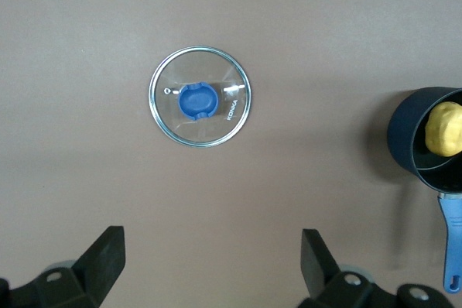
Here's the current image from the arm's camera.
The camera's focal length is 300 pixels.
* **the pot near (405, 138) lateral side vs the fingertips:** right
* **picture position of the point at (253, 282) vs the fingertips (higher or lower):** lower
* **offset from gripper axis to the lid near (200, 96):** left by 4 centimeters, up by 9 centimeters
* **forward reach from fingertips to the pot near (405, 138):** 32 centimeters
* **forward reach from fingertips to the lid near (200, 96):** 31 centimeters
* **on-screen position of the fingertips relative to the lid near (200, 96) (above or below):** below
